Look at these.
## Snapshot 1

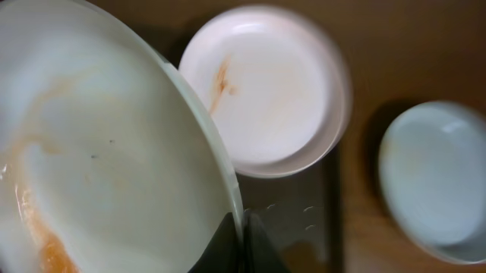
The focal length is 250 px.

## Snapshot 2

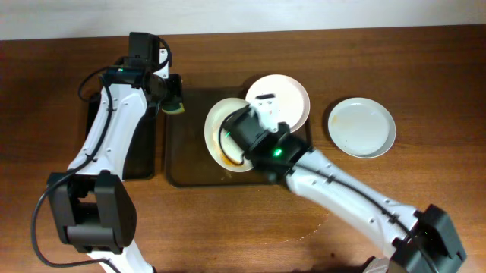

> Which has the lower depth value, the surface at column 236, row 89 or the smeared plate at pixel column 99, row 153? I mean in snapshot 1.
The smeared plate at pixel column 99, row 153
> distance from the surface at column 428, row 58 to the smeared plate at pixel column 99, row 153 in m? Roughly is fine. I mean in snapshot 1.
0.44 metres
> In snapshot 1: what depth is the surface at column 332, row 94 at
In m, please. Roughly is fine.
0.29 metres
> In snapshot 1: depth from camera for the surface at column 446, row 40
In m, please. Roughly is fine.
0.38 metres
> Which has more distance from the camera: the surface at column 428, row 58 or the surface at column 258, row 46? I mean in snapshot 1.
The surface at column 428, row 58
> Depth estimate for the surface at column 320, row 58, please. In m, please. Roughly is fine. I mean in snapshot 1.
0.29 metres
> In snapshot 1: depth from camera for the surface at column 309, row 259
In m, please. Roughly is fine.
0.25 metres
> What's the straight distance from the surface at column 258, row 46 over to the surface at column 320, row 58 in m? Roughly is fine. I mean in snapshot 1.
0.08 metres
